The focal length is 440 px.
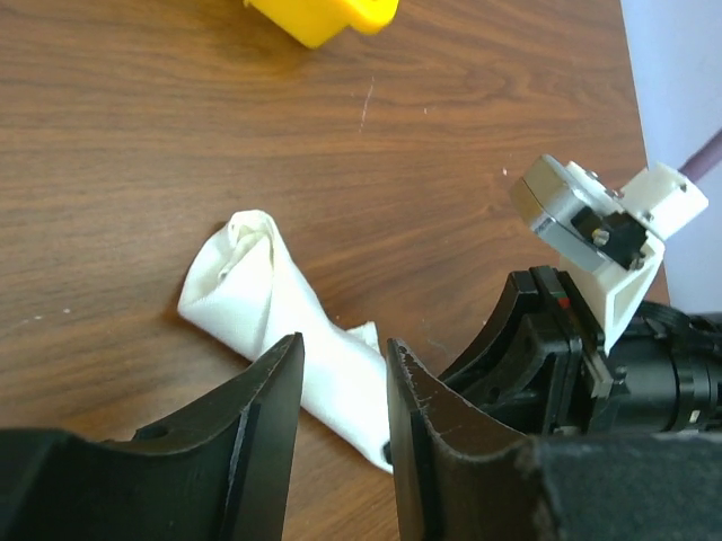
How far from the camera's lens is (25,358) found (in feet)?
0.572

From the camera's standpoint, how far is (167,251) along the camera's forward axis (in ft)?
0.694

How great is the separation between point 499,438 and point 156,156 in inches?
8.16

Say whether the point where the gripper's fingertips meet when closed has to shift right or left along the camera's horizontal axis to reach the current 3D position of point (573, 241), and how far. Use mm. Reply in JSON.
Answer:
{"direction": "right", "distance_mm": 85}

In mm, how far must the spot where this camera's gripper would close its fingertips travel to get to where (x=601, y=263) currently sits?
105

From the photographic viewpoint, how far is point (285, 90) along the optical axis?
0.854 ft

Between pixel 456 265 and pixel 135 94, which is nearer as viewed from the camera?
pixel 135 94

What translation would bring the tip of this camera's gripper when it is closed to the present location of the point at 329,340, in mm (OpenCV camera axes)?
(-12, 11, 83)

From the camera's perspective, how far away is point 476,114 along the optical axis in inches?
14.84

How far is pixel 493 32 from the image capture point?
1.333 feet

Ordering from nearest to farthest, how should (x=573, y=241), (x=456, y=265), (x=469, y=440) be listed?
(x=469, y=440), (x=573, y=241), (x=456, y=265)

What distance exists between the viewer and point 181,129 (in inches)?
8.68

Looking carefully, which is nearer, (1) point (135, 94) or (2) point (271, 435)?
(2) point (271, 435)

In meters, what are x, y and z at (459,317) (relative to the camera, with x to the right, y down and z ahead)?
(0.071, 0.033, 0.341)

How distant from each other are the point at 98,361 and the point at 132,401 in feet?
0.078

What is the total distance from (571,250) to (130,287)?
19.0cm

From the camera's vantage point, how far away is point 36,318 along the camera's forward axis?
0.584ft

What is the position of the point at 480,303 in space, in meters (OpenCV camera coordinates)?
(0.091, 0.024, 0.358)

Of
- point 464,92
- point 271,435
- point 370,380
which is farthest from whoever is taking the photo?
point 464,92

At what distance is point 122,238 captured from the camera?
20.0cm

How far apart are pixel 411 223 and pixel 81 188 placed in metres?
0.201

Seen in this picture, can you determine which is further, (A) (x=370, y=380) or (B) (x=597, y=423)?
(A) (x=370, y=380)

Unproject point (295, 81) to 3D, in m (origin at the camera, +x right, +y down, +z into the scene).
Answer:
(-0.044, -0.117, 0.265)

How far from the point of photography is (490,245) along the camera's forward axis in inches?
14.70

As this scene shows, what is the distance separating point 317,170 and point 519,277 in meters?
0.135

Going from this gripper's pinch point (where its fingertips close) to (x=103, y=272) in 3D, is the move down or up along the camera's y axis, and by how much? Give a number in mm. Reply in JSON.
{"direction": "up", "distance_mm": 25}

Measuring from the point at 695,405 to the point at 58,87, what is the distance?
31.2 centimetres
